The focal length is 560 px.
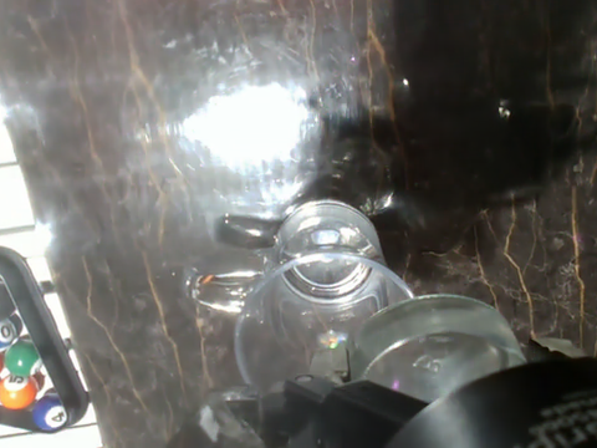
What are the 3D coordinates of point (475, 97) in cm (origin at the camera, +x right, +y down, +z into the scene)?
(11.4, -8.1, 35.5)

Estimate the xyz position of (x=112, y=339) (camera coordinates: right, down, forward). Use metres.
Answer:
(-0.132, 0.082, 0.412)

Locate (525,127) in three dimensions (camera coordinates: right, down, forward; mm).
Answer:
(148, -63, 360)

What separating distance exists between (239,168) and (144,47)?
9.2 centimetres

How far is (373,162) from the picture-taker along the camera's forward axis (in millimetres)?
369

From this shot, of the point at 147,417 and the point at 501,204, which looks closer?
the point at 501,204

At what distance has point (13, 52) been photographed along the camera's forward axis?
1.176ft

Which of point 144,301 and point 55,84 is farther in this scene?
point 144,301

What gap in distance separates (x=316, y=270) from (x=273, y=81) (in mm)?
129

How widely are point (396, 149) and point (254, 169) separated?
94mm

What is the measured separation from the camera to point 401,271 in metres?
0.391

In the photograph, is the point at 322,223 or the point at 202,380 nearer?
the point at 322,223

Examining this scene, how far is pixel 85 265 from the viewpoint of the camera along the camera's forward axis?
39.7 centimetres

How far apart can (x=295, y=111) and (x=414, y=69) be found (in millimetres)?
80

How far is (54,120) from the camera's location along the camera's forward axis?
0.369m

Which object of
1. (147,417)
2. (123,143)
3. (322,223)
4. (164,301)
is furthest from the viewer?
(147,417)

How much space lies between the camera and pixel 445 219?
37.9 cm

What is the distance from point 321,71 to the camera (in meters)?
0.354

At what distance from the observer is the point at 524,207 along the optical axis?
375 millimetres

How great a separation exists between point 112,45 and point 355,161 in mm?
165

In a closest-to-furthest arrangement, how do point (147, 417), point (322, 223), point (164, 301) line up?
point (322, 223)
point (164, 301)
point (147, 417)

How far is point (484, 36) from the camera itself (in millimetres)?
345
